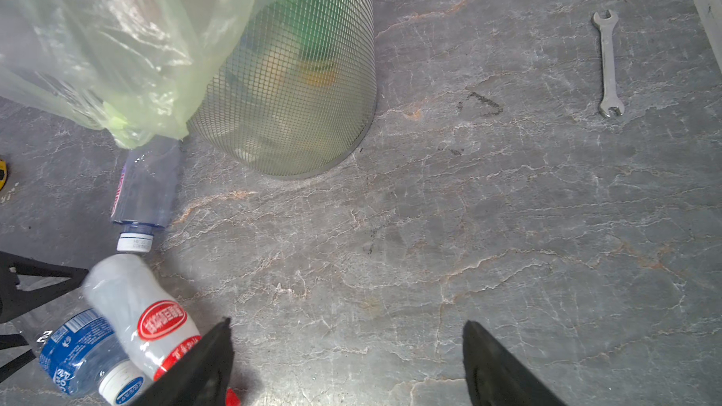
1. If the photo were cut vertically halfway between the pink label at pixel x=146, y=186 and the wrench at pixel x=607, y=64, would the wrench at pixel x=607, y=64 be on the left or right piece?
right
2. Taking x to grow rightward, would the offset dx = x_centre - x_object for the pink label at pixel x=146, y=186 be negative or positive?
positive
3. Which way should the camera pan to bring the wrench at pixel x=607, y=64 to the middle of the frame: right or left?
right
